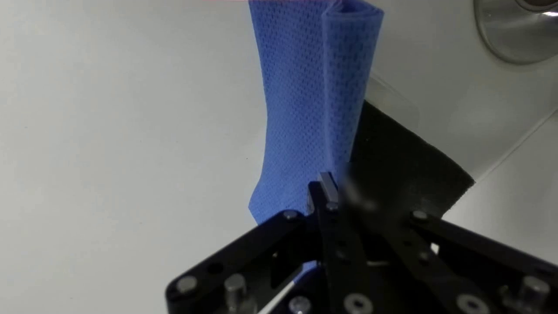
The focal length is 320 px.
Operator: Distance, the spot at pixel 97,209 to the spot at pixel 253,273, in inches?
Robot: 10.8in
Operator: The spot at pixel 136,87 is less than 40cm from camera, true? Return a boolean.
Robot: True
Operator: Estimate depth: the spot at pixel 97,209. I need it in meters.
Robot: 0.312m
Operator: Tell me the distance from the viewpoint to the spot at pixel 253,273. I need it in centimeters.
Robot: 9.6cm
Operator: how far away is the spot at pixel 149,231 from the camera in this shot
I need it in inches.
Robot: 13.3in
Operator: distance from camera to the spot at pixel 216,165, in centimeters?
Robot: 32.7cm
